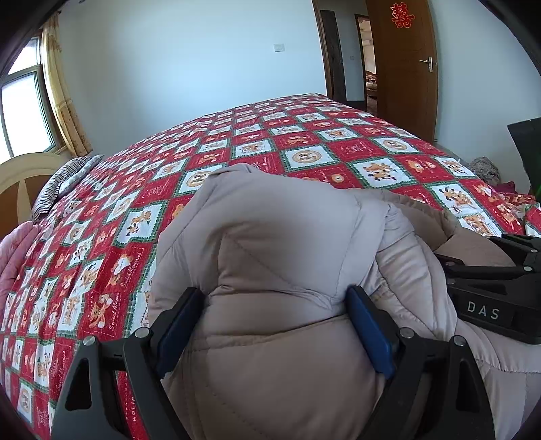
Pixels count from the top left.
distance from point (240, 187) to point (193, 388) (millimeters) ... 99
distance camera to point (238, 238) (millimeters) ... 94
which farther point (193, 388) vs point (108, 332) ... point (108, 332)
